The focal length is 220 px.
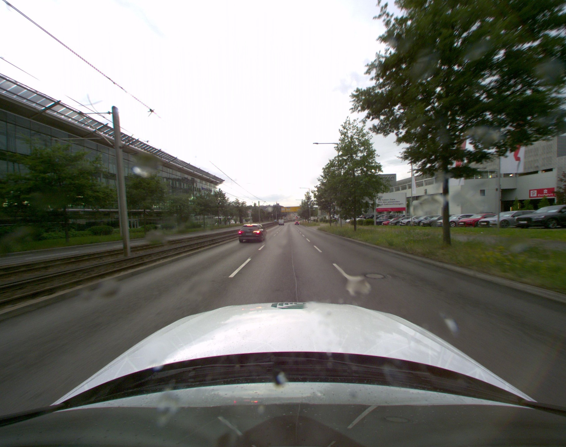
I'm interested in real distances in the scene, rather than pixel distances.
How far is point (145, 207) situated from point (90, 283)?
30.4 m

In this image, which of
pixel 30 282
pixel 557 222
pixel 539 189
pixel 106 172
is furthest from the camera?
pixel 539 189

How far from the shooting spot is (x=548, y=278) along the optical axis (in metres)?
4.44

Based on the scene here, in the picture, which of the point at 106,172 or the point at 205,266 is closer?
the point at 205,266

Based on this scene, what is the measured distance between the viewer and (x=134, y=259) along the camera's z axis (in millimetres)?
10236

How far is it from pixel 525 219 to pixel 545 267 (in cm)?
1642

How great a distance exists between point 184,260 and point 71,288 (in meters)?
3.51

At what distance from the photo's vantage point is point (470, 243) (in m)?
8.82

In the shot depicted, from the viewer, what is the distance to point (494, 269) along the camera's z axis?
5.44 meters

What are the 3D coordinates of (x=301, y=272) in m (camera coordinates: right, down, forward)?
(0.56, 1.46, 6.54)

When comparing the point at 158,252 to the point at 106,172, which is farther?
the point at 106,172

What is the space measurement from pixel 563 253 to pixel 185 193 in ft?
166

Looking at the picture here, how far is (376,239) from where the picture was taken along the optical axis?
13.5 metres

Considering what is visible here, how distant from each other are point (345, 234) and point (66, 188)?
86.9ft

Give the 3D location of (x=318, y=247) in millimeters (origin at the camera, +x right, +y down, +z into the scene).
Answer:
(2067, 1381, 12550)

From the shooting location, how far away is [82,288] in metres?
4.91

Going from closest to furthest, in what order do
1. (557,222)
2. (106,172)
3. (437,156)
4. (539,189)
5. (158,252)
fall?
(437,156)
(158,252)
(557,222)
(106,172)
(539,189)

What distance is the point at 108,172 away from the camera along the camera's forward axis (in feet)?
78.4

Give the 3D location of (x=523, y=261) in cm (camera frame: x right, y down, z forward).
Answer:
(611, 95, 537)

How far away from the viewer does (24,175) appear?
21.3 meters

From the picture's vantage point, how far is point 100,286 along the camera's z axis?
17.6ft

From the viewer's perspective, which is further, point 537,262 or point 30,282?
point 30,282

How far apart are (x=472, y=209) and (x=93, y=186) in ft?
250
